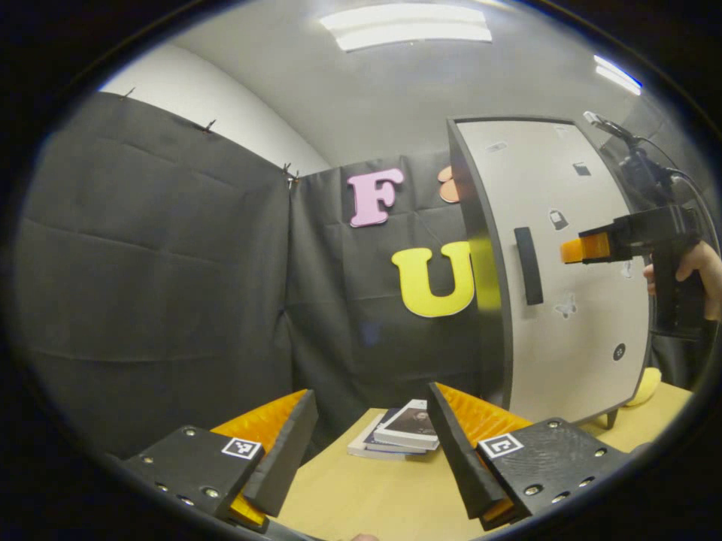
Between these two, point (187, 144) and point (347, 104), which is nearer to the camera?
point (187, 144)

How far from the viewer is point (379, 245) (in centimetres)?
106.5

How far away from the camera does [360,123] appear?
2059 mm

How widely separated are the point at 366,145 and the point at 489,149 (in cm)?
243.7

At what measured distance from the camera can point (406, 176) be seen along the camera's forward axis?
1.125 m

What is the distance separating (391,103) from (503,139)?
1967 mm

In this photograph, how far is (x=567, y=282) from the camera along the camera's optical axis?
0.317 metres

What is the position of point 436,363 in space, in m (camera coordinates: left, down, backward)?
(-0.304, 0.427, -0.872)

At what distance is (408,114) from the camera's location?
1.890m

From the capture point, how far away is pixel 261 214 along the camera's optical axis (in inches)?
41.46

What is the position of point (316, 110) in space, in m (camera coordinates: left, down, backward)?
(0.451, -1.769, -1.828)

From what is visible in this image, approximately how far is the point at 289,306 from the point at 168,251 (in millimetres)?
608

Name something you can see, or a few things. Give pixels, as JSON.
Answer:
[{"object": "pale cabinet", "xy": [566, 188]}, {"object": "wooden table", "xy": [371, 496]}]

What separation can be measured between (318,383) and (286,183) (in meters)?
1.212

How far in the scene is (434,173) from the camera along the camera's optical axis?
42.43 inches

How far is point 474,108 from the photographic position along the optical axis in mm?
1647

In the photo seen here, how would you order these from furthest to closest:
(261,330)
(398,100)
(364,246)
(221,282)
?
(398,100)
(364,246)
(261,330)
(221,282)

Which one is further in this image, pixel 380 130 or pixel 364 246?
pixel 380 130
